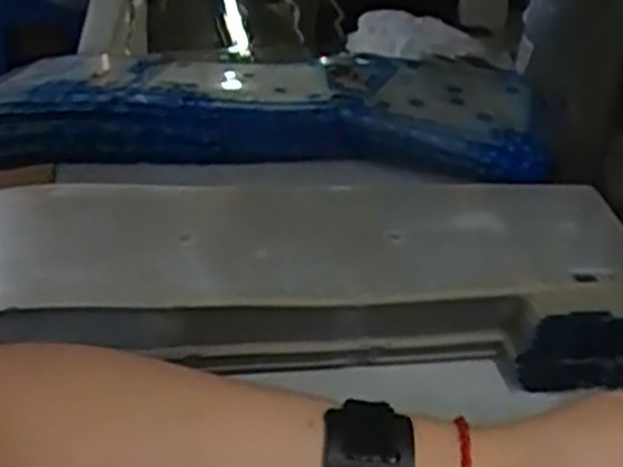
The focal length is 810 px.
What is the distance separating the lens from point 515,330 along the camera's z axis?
46.5 centimetres

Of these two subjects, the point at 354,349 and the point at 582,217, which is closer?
the point at 354,349

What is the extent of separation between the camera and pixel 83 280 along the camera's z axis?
1.452 feet

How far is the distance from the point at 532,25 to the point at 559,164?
23.9 centimetres

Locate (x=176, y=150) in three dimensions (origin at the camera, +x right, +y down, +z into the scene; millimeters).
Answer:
(-105, -65, 634)

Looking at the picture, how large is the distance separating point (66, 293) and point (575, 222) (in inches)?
12.99

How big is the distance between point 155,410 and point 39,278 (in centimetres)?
15.8

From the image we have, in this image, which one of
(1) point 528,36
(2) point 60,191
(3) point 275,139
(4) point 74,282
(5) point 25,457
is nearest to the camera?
(5) point 25,457

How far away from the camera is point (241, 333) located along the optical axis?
1.470 feet

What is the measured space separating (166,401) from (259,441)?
4.2cm

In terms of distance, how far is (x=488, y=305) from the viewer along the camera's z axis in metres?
0.454

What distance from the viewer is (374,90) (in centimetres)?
68.2

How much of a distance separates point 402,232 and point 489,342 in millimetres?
83

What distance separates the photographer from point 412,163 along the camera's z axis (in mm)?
602

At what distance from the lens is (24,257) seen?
0.467m

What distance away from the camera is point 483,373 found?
18.88 inches

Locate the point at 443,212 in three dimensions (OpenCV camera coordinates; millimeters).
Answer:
(83, -13, 509)

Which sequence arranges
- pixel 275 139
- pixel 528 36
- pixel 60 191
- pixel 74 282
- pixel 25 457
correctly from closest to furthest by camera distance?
1. pixel 25 457
2. pixel 74 282
3. pixel 60 191
4. pixel 275 139
5. pixel 528 36

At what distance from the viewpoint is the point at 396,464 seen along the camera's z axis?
32.4 centimetres

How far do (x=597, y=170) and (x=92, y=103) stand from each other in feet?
1.230

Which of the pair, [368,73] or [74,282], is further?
[368,73]

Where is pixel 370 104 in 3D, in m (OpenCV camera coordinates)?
(0.047, -0.101, 0.642)

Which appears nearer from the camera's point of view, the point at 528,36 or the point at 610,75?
the point at 610,75
